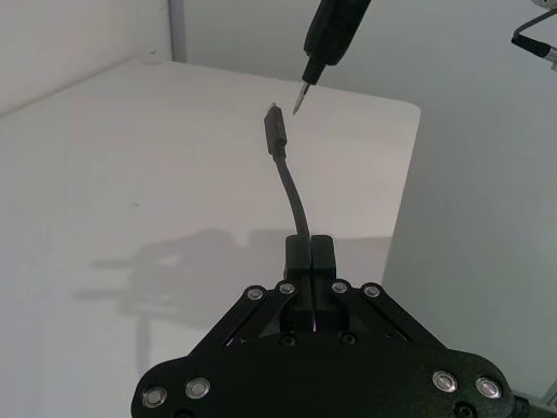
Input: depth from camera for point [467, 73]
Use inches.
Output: 29.4
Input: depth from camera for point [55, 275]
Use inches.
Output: 13.7
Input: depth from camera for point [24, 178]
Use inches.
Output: 18.0
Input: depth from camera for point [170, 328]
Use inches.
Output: 12.2
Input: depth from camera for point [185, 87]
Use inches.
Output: 28.2
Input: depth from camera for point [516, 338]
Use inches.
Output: 40.4
